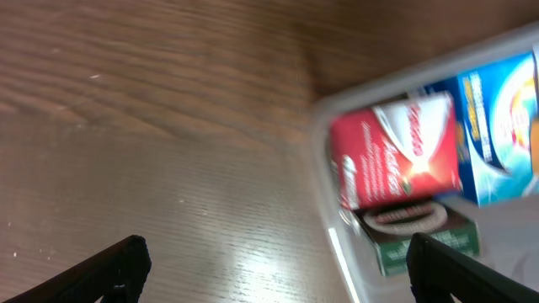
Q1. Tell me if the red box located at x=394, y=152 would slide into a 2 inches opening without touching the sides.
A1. no

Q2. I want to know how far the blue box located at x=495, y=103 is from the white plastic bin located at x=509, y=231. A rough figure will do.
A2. 5 inches

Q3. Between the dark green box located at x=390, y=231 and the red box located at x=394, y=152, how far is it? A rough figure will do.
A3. 2 inches

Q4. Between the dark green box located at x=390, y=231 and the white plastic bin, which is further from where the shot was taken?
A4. the white plastic bin

